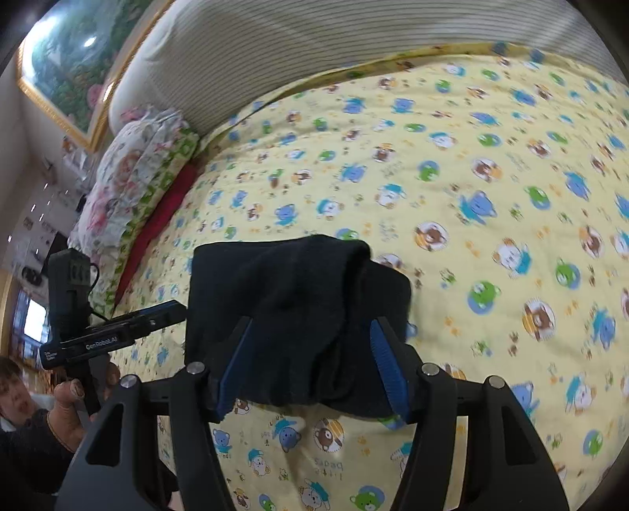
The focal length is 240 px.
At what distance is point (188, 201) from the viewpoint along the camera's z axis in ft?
1.585

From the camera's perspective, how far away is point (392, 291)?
162mm

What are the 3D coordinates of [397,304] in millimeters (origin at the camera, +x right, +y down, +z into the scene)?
(59, 31, 159)

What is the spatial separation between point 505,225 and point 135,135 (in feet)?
2.087

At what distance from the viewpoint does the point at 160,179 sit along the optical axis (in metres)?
0.447

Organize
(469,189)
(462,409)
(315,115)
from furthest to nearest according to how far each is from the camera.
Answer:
(315,115) → (469,189) → (462,409)

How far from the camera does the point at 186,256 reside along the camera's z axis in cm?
39.2

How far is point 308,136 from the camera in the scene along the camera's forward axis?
1.158ft

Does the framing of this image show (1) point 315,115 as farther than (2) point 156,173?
No

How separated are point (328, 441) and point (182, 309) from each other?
16.8 centimetres

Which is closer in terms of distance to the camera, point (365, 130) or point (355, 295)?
point (355, 295)

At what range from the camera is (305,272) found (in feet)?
0.577

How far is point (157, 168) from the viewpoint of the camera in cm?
41.8

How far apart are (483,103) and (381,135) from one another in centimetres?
15.7

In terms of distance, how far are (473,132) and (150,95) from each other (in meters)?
0.649

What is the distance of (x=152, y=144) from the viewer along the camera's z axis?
0.388 meters

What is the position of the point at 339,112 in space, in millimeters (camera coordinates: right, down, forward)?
(42, -226, 322)

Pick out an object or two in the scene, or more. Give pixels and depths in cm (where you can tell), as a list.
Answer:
- floral pillow [130, 185]: 38.9 cm
- framed painting [67, 71]
- pants [291, 299]
